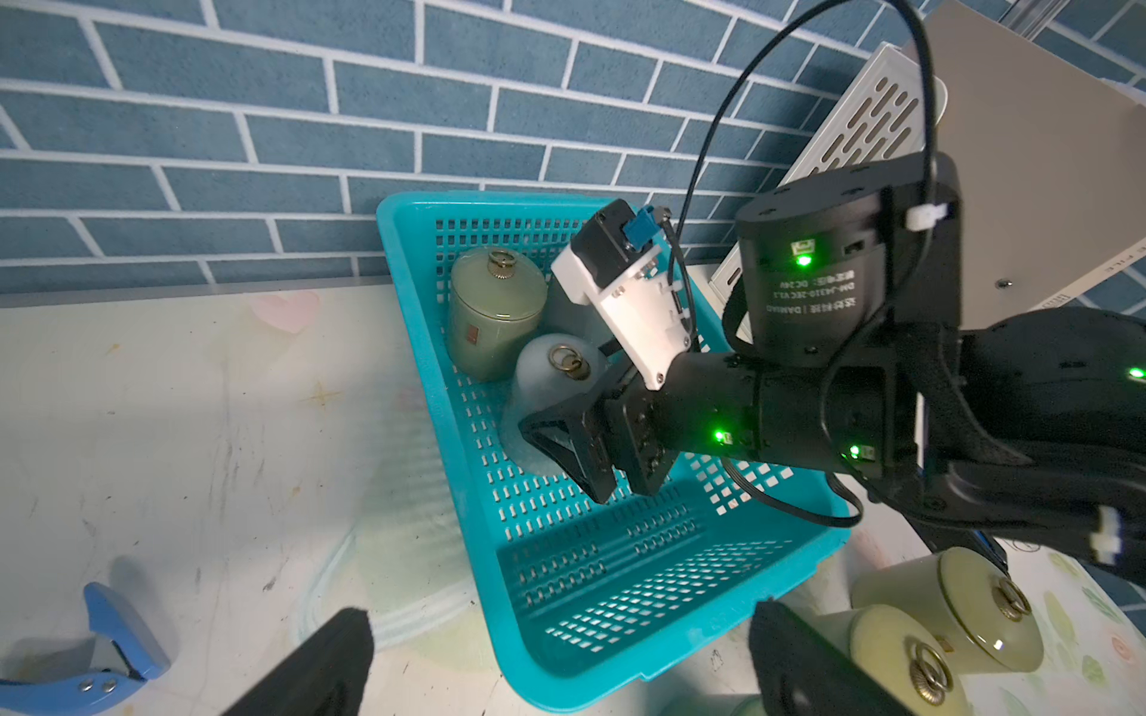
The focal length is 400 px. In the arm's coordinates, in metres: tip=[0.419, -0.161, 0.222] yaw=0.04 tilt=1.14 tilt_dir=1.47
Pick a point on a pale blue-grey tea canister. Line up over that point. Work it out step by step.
Pale blue-grey tea canister: at (546, 379)
Going straight down, the gripper lands at: (488, 654)
Error right in the image ≈ 0.025 m
Error up in the image ≈ 0.156 m
Image right, in the arm's axes = (cos(yaw), sin(yaw)) = (cos(0.04), sin(0.04)) = (0.999, 0.040)
Image up, in the arm's axes = (-sin(yaw), cos(yaw)) = (-0.040, 0.999)
Move = error right × image right + error up × image up = 0.025 × (0.999, 0.040) + 0.156 × (-0.040, 0.999) = (0.019, 0.157) m
Goal = tip + move = (0.419, -0.161) + (0.019, 0.157) = (0.438, -0.004) m
Length of the move = √(0.019² + 0.157²) = 0.158 m
Lined up to begin with (within 0.02 m)? 0.158 ≥ 0.02, so no
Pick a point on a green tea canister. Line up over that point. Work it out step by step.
Green tea canister: at (492, 323)
Going straight down, the gripper lands at: (488, 654)
Error right in the image ≈ -0.017 m
Error up in the image ≈ 0.211 m
Image right, in the arm's axes = (cos(yaw), sin(yaw)) = (cos(0.04), sin(0.04)) = (0.999, 0.040)
Image up, in the arm's axes = (-sin(yaw), cos(yaw)) = (-0.040, 0.999)
Move = error right × image right + error up × image up = -0.017 × (0.999, 0.040) + 0.211 × (-0.040, 0.999) = (-0.025, 0.210) m
Goal = tip + move = (0.419, -0.161) + (-0.025, 0.210) = (0.394, 0.049) m
Length of the move = √((-0.025)² + 0.210²) = 0.211 m
Lined up to begin with (within 0.02 m)? 0.211 ≥ 0.02, so no
